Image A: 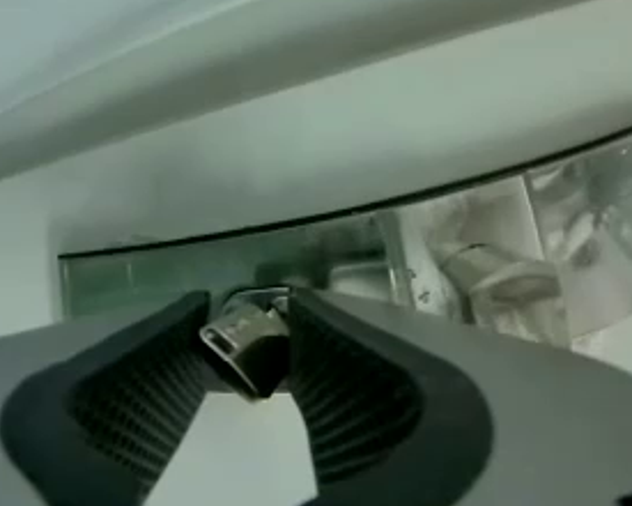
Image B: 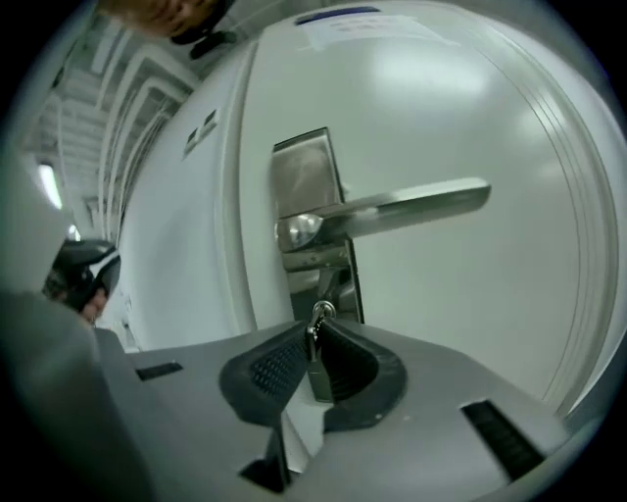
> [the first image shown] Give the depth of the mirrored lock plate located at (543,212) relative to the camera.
approx. 12.8 cm
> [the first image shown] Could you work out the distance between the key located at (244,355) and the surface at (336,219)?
approx. 6.3 cm
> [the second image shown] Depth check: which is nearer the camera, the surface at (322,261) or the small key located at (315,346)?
the small key located at (315,346)
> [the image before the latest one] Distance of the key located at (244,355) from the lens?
approx. 11.3 cm
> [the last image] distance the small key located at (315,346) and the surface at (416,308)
approx. 10.7 cm
